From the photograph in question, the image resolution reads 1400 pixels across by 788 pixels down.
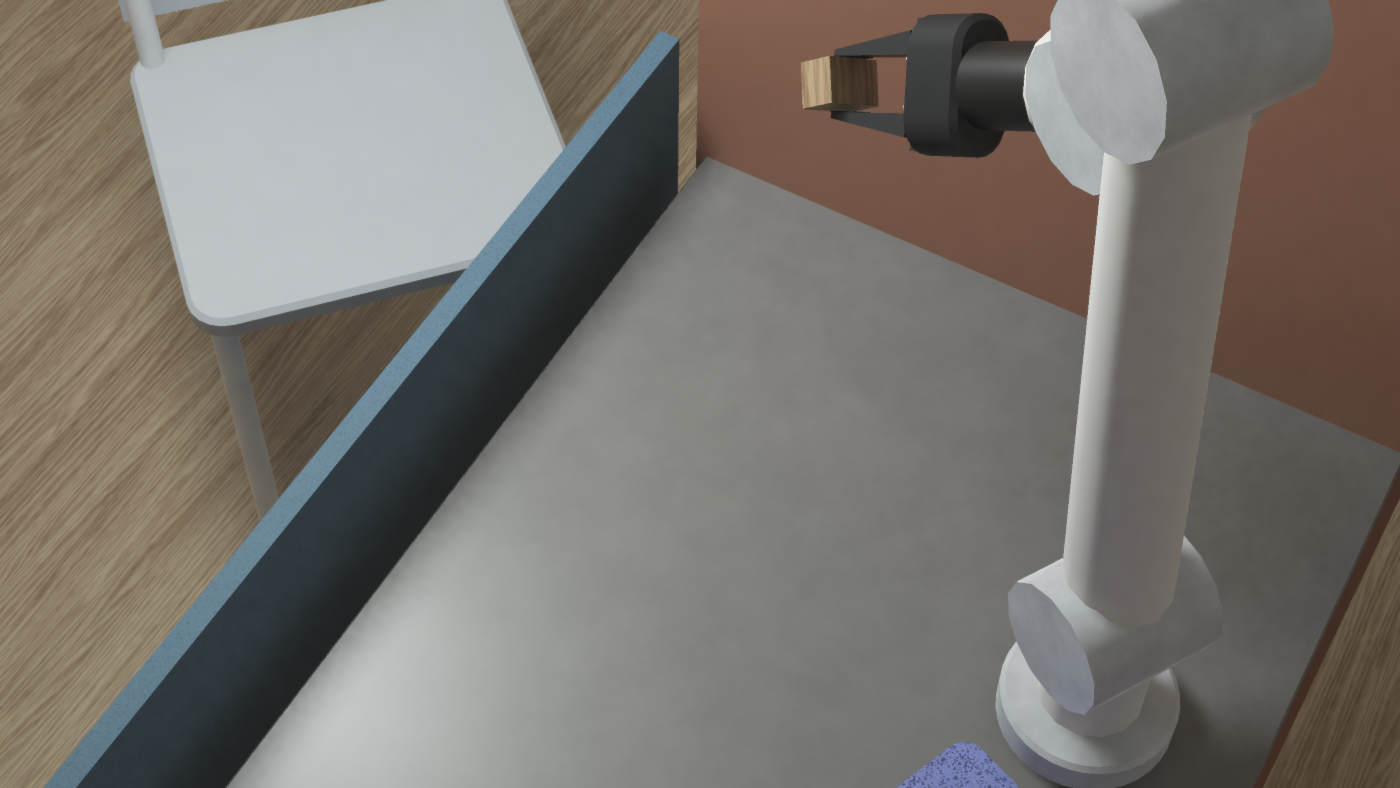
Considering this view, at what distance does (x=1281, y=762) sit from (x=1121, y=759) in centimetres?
93.0

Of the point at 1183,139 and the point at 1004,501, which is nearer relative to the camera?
the point at 1183,139

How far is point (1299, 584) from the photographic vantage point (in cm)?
184.8

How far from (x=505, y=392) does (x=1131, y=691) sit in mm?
646

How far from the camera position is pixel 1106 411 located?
1.453 meters

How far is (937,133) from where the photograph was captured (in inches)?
62.48

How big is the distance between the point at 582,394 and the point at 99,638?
95.7cm

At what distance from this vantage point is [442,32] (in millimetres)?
2594

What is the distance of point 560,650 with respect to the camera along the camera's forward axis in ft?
5.912

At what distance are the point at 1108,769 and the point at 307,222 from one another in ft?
3.681

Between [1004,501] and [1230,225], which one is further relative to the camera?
[1004,501]

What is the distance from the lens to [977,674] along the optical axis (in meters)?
1.794

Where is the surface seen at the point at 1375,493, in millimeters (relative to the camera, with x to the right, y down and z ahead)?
(569, 84, 1903)

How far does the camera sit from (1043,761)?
5.646 feet

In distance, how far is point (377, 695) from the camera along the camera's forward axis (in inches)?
69.91

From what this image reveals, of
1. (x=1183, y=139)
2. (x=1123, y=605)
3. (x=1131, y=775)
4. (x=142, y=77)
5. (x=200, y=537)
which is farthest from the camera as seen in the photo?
(x=200, y=537)

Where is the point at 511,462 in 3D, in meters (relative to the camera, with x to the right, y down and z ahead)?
(-0.159, 0.058, 1.910)
